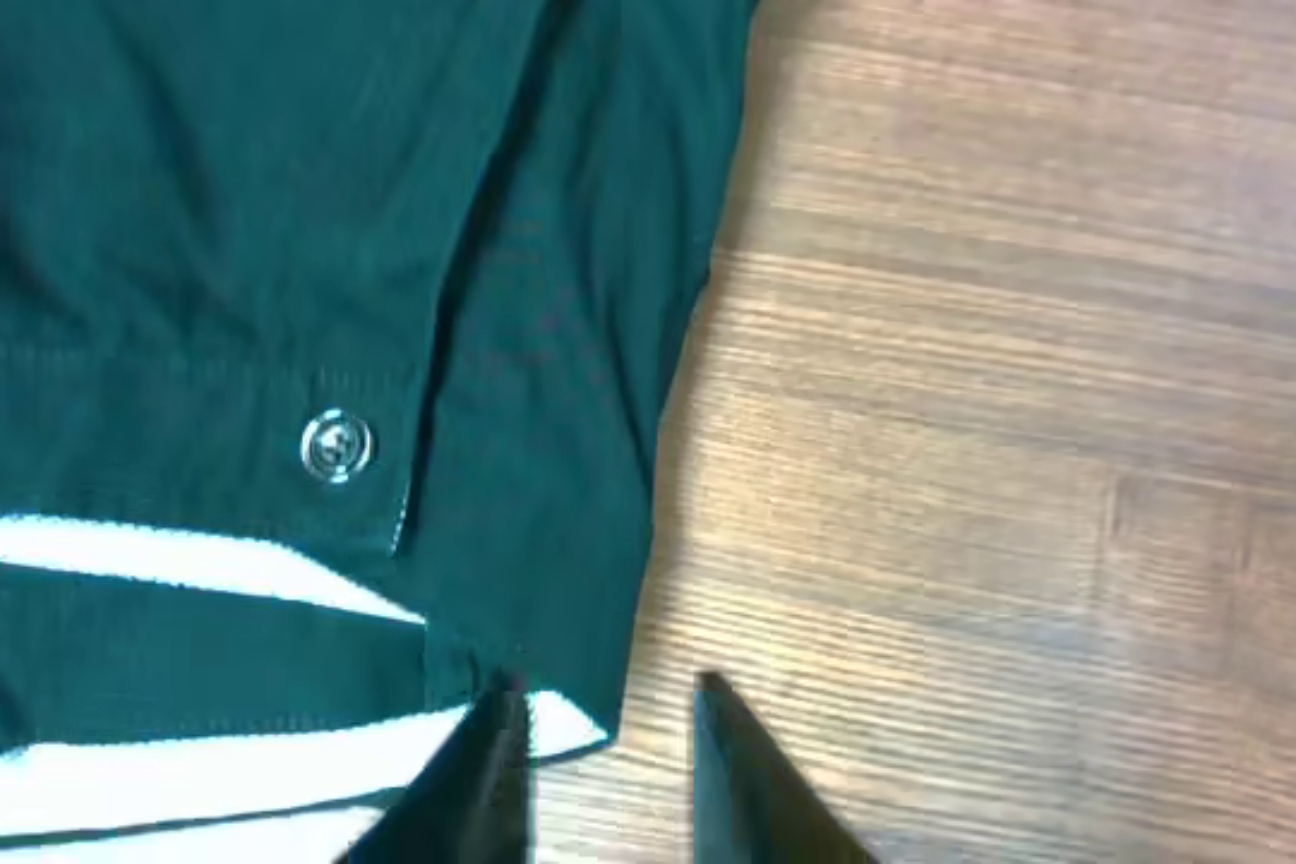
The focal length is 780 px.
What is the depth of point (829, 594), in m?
0.201
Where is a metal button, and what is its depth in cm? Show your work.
Location: (337, 435)
Edges: (320, 479), (352, 416)
Apparent size = √((352 − 320)² + (479 − 416)²) = 71 px
Real size ≈ 1.4 cm
Distance = focal length × real size ÷ apparent size = 780 × 1.4 ÷ 71 = 15.4 cm
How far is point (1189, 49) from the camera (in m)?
0.232
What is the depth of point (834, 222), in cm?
21.8
